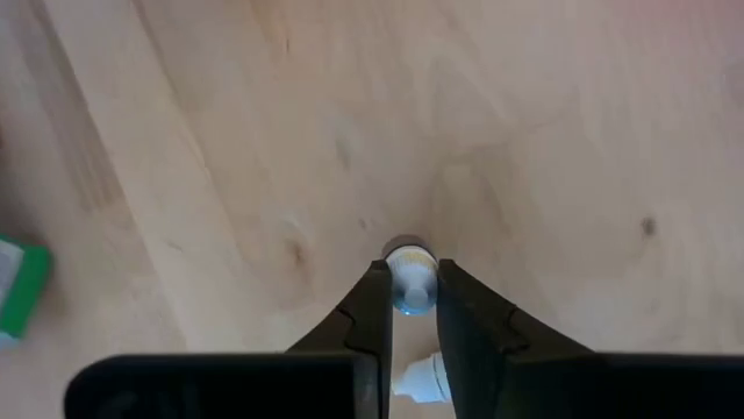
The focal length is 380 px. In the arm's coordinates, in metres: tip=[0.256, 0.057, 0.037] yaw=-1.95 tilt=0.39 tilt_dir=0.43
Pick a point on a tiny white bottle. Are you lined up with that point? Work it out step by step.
Tiny white bottle: pixel (409, 279)
Where the gripper would land: (409, 275)
Offset right in the picture ≈ 0.002 m
Offset up in the picture ≈ 0.001 m
Picture right, in the arm's axes = (cos(yaw), sin(yaw)) = (cos(-1.95), sin(-1.95)) = (-0.370, -0.929)
Picture up, in the arm's axes = (-sin(yaw), cos(yaw)) = (0.929, -0.370)
Move = offset right × picture right + offset up × picture up = 0.002 × (-0.370, -0.929) + 0.001 × (0.929, -0.370) = (0.000, -0.002) m
Target = tip + move = (0.256, 0.057) + (0.000, -0.002) = (0.256, 0.055) m
Length of the move = √(0.000² + (-0.002)²) = 0.002 m
Lined up (within 0.02 m)? 0.002 < 0.02, so yes
